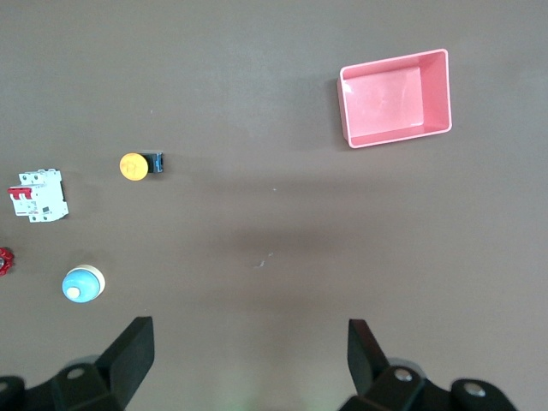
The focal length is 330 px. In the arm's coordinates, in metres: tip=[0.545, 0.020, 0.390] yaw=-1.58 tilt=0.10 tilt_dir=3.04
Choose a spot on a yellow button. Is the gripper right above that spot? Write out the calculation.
Yellow button: pixel (134, 166)
Going straight down, the gripper lands at: (269, 192)
Error right in the image ≈ -0.188 m
Error up in the image ≈ 0.051 m
Image right, in the arm's axes = (cos(yaw), sin(yaw)) = (cos(-1.58), sin(-1.58)) = (-0.009, -1.000)
Image up, in the arm's axes = (-sin(yaw), cos(yaw)) = (1.000, -0.009)
Move = error right × image right + error up × image up = -0.188 × (-0.009, -1.000) + 0.051 × (1.000, -0.009) = (0.053, 0.188) m
Target = tip + move = (0.545, 0.020) + (0.053, 0.188) = (0.598, 0.208) m
Distance to move = √(0.053² + 0.188²) = 0.195 m
Lined up (within 0.02 m)? 0.195 ≥ 0.02, so no
